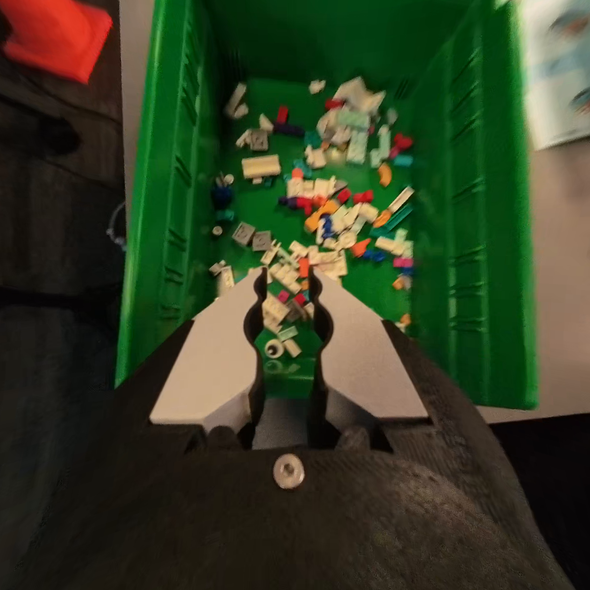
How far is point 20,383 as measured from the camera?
867 millimetres

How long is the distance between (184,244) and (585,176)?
39.5 centimetres

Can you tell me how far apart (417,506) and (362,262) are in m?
0.208

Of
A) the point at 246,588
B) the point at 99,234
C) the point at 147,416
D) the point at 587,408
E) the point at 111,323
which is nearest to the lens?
the point at 246,588

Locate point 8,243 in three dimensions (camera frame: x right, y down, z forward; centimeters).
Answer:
(-102.5, -18.7, 90.1)

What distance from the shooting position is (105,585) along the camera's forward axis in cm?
3.7

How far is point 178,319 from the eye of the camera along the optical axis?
17.0 cm

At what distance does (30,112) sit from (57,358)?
2.661 ft

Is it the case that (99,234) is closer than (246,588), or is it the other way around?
(246,588)

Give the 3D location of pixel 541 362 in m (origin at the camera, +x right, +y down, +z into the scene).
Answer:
(0.234, 0.064, 0.248)

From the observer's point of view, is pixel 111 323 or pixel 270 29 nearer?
pixel 270 29

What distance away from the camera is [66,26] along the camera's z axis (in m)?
0.889

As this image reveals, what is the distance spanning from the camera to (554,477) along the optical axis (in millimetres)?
241

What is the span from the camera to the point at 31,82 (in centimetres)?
96.2

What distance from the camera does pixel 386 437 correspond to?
6.1 cm

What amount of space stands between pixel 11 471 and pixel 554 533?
1.377 metres

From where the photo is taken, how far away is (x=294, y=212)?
0.776ft

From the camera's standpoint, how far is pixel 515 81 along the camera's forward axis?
15.5 centimetres

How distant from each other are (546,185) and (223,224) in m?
0.325

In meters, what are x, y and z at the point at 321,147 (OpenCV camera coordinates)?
(0.024, -0.139, 0.243)

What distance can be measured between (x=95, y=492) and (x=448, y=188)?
0.249m

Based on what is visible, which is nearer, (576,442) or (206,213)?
(206,213)

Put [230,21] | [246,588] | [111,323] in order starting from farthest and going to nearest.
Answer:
[111,323] > [230,21] > [246,588]
